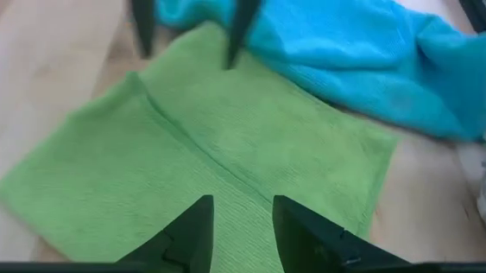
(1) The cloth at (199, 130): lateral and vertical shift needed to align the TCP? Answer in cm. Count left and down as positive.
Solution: (2.3, -0.3)
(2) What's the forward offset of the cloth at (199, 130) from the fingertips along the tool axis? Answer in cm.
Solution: 10.1
